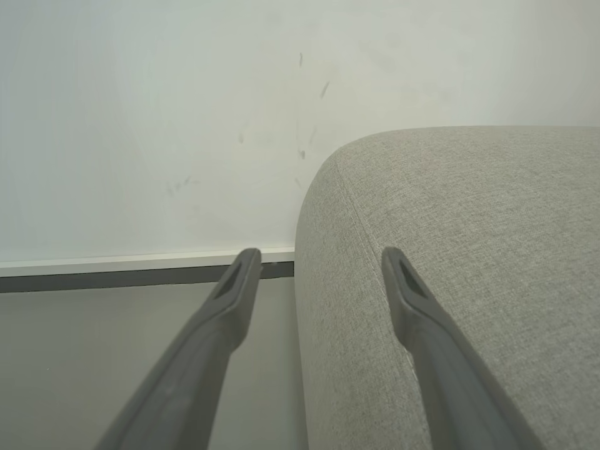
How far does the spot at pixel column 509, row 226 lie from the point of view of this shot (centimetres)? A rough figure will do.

15 centimetres.

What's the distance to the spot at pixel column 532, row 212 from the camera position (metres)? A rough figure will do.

It's roughly 0.15 metres from the lens.

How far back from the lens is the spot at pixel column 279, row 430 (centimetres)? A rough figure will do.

The spot at pixel column 279, row 430 sits about 38 centimetres away.

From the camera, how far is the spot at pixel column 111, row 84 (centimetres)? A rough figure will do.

Around 42 centimetres.

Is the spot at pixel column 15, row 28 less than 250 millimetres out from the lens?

No

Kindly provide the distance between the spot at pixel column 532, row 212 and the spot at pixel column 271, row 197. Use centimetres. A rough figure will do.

Roughly 40 centimetres in a straight line.

